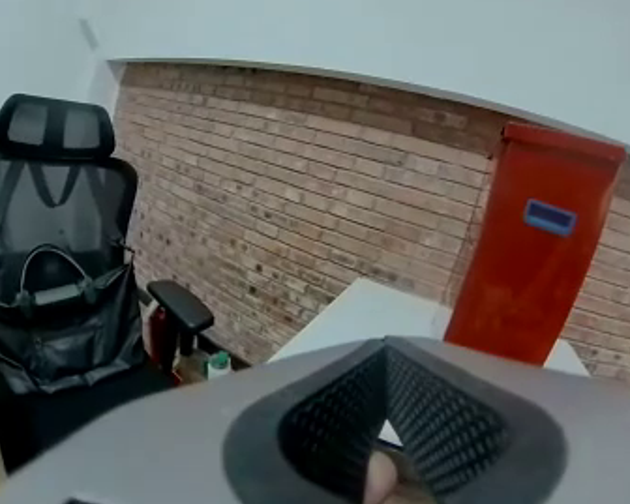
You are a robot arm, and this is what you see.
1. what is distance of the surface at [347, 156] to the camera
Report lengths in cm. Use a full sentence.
The surface at [347, 156] has a depth from the camera of 99.7 cm.
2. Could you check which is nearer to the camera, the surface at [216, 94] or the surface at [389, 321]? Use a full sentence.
Out of the surface at [216, 94] and the surface at [389, 321], closest to the camera is the surface at [389, 321].
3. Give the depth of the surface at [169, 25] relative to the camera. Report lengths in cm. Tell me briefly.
The surface at [169, 25] sits 117.0 cm from the camera.
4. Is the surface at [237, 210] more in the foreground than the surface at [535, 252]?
no
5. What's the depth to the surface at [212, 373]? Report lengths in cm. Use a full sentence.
From where the picture was taken, the surface at [212, 373] is about 120.5 cm away.
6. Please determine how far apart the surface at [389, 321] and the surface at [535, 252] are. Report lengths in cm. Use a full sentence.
The straight-line distance between the surface at [389, 321] and the surface at [535, 252] is 51.0 cm.
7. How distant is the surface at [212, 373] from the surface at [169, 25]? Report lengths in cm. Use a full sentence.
The surface at [212, 373] lies at a distance from the surface at [169, 25] of about 169.0 cm.
